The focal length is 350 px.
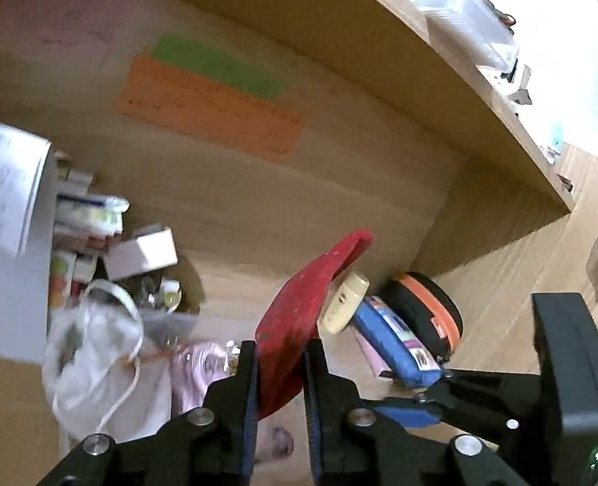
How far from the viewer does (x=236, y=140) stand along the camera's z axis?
36.9 centimetres

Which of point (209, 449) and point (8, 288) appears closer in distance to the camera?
point (209, 449)

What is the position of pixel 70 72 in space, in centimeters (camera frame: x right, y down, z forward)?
(-21.7, -17.0, 24.9)

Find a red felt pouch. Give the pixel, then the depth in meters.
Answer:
(309, 299), 0.108 meters

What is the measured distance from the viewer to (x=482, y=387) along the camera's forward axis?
18.3 centimetres

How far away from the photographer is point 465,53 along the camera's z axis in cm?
17.6

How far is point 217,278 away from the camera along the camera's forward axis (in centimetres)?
44.3

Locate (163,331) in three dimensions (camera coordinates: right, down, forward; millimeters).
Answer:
(-131, 85, 309)

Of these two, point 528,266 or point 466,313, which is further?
point 466,313

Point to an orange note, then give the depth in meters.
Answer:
[211, 109], 0.339 meters

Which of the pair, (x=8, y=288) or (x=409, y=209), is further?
(x=409, y=209)

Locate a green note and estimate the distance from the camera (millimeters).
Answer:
[217,64], 317 millimeters

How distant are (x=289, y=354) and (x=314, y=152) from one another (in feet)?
1.156

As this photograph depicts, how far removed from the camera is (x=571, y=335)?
0.348 ft

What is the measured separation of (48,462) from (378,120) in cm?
51.4

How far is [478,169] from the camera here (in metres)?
0.530

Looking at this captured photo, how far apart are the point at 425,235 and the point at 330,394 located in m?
0.560

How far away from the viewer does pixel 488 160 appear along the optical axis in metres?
0.464

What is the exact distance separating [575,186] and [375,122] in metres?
0.313

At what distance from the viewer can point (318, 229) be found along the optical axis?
0.482m
